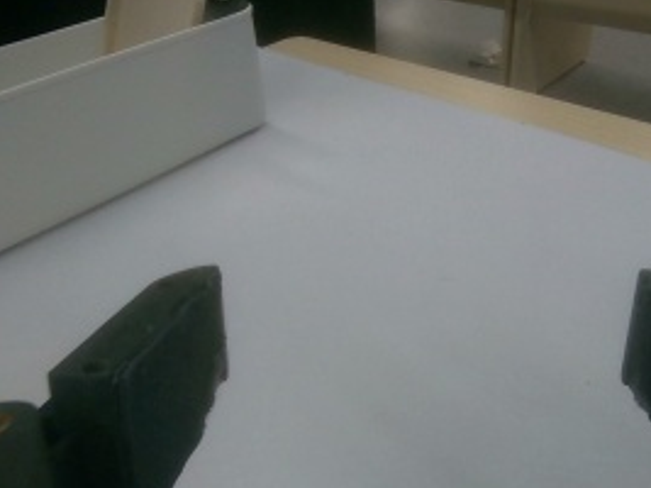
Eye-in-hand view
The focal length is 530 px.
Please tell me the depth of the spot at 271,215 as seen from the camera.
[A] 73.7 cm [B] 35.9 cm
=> [B]
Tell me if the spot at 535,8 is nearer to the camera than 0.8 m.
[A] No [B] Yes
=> [A]
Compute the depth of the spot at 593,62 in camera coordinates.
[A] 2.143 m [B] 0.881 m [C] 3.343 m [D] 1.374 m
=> [A]
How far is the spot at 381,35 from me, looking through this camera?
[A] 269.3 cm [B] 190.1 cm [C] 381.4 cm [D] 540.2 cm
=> [A]
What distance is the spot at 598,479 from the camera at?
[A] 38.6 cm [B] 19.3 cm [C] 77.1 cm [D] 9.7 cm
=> [B]
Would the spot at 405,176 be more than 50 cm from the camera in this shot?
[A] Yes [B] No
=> [B]
